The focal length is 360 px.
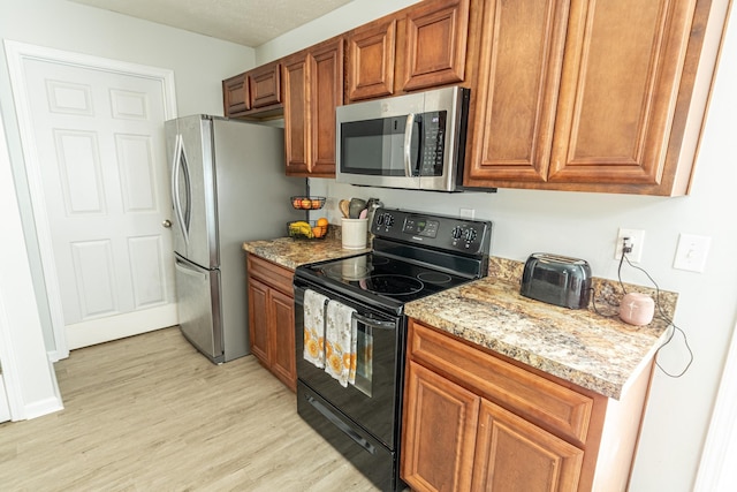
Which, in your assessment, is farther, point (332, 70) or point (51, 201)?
point (51, 201)

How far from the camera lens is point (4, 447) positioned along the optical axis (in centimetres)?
184

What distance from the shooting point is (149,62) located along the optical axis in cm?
283

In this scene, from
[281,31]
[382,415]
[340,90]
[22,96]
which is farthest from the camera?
[281,31]

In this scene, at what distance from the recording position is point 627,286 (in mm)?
1389

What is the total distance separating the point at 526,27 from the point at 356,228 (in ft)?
4.60

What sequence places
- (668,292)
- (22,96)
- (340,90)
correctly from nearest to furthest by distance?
(668,292), (340,90), (22,96)

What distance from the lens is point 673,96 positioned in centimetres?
102

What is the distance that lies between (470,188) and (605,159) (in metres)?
0.61

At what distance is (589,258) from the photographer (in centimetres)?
149

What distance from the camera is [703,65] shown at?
1036 mm

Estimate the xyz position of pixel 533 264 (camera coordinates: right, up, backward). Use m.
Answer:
(0.68, -0.08, -1.46)

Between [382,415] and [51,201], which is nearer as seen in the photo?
[382,415]

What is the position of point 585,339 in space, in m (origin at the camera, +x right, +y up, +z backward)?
(0.69, -0.29, -1.13)

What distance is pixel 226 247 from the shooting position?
8.20 ft

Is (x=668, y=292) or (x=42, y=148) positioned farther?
(x=42, y=148)

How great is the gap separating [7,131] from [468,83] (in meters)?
2.93

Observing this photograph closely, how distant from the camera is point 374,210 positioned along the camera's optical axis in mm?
2297

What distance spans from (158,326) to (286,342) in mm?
1673

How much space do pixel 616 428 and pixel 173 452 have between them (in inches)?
77.8

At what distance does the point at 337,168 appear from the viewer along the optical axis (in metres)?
2.00

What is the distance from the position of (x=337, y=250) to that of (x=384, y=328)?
975mm

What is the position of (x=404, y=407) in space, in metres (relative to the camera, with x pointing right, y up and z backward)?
(0.15, -0.67, -1.49)
